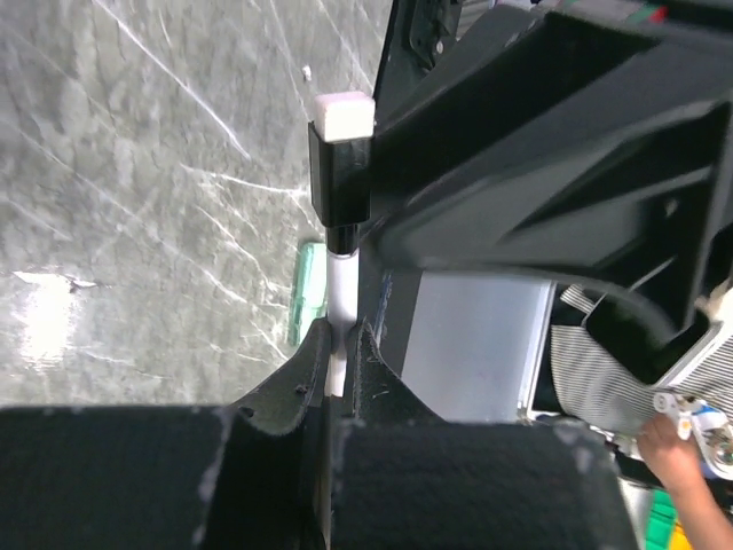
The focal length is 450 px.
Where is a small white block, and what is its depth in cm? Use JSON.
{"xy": [345, 115], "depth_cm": 9.3}
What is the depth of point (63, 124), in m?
0.22
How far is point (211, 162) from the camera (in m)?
0.28
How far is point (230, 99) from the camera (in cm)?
28.2
